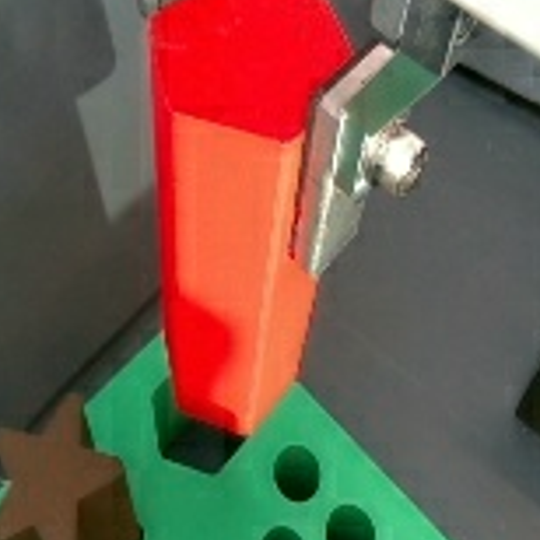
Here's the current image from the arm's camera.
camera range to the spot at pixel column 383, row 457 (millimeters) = 324
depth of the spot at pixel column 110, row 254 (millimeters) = 347
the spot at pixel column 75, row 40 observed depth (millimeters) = 339
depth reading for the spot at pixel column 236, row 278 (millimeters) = 141
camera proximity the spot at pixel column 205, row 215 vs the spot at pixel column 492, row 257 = spot at pixel column 205, row 215
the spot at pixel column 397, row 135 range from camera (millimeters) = 109
